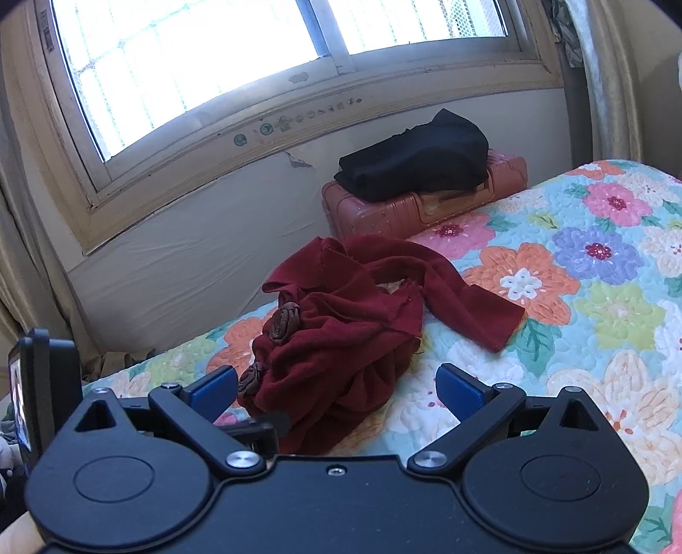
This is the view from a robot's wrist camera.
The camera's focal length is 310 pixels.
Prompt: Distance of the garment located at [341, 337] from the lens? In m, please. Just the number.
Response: 0.301

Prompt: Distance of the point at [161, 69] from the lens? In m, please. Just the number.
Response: 0.577

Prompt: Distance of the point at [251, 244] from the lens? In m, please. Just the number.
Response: 0.829

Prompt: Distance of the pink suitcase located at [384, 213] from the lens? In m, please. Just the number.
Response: 0.541

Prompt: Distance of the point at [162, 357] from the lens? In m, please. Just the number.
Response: 0.504

